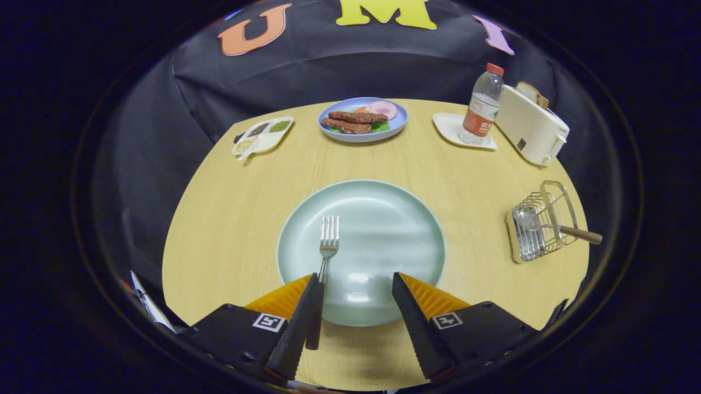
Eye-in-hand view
* **d(the pale green plate at (383, 219), the metal fork at (328, 245)):** 8 centimeters
* **camera depth of the metal fork at (328, 245):** 22 centimeters
* **distance from camera to point (239, 145):** 37 centimeters
* **the white divided dish at (263, 135) depth from viewpoint:** 38 centimeters
* **camera-to-point (367, 244) distance:** 22 centimeters
* **farther item, the pale green plate at (383, 219) vs point (341, 91):** point (341, 91)
* **the white divided dish at (263, 135) to point (294, 270) dist:** 38 centimeters
